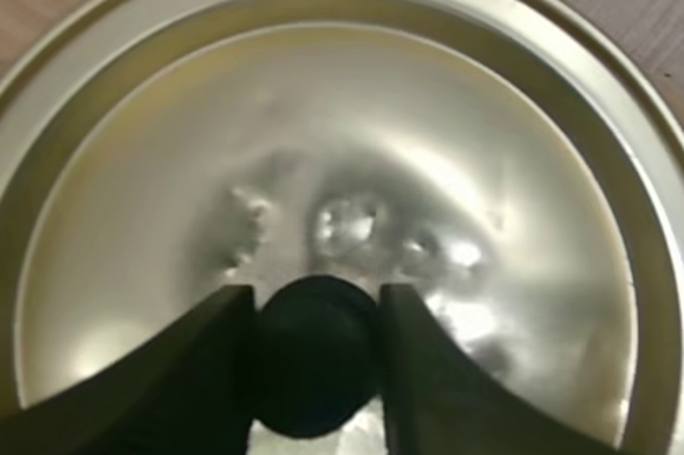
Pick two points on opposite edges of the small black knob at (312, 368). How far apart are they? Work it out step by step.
True size ≈ 2.9 cm
Edges: (308, 439), (318, 276)
Apparent size = √((318 - 308)² + (439 - 276)²) = 163 px
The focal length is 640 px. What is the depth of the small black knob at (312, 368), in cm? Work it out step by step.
Depth = focal length · true size / apparent size = 640 · 2.9 / 163 = 11.4 cm
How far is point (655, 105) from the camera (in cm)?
13.3
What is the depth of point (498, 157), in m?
0.14
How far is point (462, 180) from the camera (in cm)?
14.1
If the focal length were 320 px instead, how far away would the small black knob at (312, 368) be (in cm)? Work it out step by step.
Depth = focal length · true size / apparent size = 320 · 2.9 / 163 = 5.7 cm
